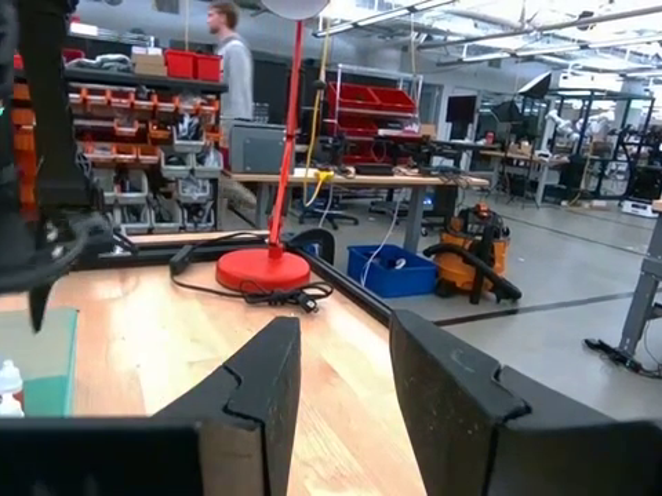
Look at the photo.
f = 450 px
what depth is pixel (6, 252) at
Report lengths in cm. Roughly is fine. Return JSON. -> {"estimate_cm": 28}
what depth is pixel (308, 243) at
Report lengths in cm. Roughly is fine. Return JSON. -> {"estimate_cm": 81}
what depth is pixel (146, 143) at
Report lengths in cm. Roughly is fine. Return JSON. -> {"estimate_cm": 216}
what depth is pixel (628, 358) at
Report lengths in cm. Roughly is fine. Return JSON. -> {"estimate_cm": 222}
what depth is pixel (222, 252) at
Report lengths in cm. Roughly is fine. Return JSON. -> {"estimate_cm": 75}
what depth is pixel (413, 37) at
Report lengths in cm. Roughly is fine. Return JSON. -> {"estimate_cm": 529}
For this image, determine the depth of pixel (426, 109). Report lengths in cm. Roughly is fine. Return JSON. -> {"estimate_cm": 540}
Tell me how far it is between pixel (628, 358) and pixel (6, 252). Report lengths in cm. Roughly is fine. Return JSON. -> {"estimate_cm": 260}
